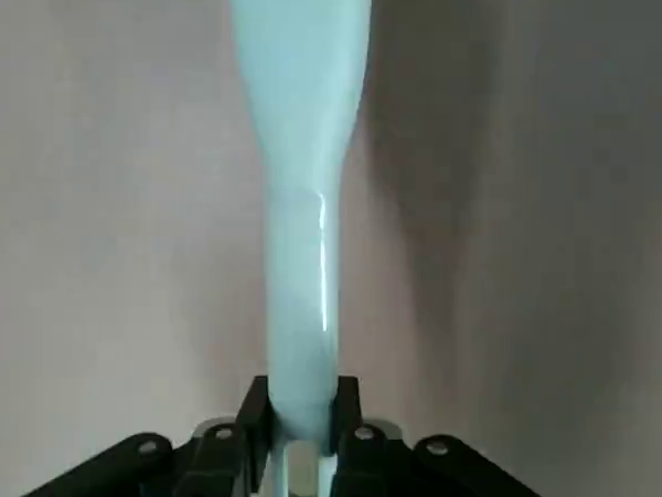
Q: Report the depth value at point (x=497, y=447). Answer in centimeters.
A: 32.3 cm
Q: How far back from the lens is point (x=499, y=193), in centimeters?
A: 24.0 cm
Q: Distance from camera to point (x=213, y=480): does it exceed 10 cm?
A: no
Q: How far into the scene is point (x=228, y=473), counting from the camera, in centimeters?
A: 8.9 cm
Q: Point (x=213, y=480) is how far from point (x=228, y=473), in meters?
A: 0.008 m
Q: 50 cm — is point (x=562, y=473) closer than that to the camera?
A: yes
